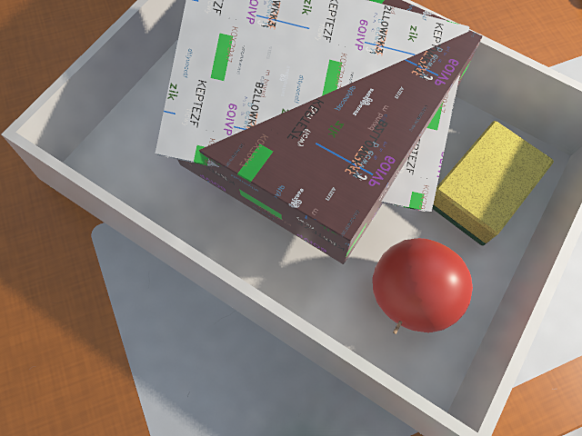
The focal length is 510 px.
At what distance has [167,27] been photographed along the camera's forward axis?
0.482 meters

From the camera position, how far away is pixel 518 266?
43.8 cm

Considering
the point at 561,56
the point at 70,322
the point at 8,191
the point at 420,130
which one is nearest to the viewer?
the point at 420,130

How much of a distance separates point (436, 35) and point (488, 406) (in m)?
0.267

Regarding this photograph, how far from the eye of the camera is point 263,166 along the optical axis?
14.19 inches

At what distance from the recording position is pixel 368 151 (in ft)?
1.190

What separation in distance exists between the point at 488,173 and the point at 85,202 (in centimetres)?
33.7

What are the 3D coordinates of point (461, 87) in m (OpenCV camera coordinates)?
(0.162, -0.125, 0.492)

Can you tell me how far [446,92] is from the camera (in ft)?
1.241

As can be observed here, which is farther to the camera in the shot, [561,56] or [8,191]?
[561,56]

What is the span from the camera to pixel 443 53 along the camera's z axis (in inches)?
15.37

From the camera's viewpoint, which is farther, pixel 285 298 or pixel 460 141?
pixel 460 141

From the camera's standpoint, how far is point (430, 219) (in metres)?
0.452

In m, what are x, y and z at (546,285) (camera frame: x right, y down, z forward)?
(0.176, 0.047, 0.359)

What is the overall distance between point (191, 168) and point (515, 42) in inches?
14.49

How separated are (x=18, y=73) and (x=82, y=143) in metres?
0.110

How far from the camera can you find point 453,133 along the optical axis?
0.488 metres
